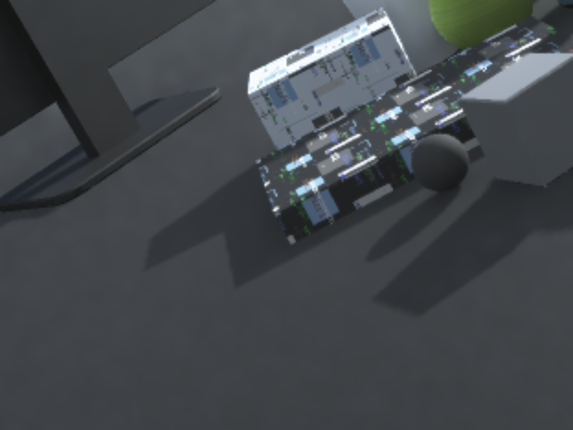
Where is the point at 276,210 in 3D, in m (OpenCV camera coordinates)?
(-0.006, -0.003, 1.004)

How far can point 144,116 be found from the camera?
1619 mm

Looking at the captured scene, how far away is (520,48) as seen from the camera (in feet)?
3.52

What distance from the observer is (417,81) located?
113.0 centimetres

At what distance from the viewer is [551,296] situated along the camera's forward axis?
0.72m

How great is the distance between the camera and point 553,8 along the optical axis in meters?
1.23

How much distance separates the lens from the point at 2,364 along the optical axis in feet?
3.55

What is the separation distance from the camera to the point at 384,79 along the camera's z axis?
1.17 metres

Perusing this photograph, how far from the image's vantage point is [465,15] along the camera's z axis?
3.820 feet

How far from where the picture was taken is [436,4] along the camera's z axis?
118.2cm
